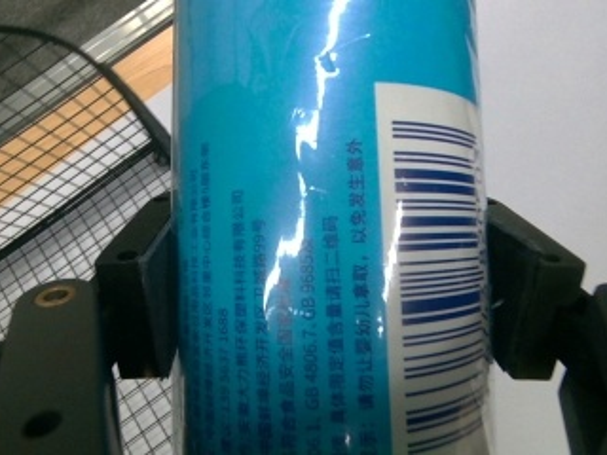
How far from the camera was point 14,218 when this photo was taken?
11.68 inches

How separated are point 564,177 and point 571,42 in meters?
0.108

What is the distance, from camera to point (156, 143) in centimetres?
30.1

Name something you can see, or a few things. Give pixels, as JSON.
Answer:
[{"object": "can", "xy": [329, 228]}]

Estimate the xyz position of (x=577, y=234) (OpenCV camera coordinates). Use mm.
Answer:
(186, 4, 281)

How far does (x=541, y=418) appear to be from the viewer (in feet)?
0.853

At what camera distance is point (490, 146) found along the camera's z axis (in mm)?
297

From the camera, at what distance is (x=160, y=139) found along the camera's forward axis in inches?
11.61

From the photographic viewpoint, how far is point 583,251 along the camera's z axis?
27.9cm

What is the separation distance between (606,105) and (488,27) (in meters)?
0.102

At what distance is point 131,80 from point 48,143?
0.084 m

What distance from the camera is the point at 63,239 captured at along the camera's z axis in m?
0.301

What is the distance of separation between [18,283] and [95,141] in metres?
0.119

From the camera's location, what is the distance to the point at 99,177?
11.89 inches

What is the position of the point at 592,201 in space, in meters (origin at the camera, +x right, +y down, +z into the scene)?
(0.199, -0.018, 0.285)
